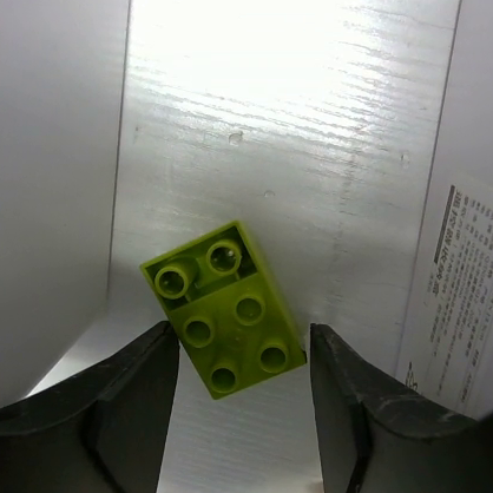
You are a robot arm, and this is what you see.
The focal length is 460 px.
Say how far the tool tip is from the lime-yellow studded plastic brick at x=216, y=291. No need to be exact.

21mm.

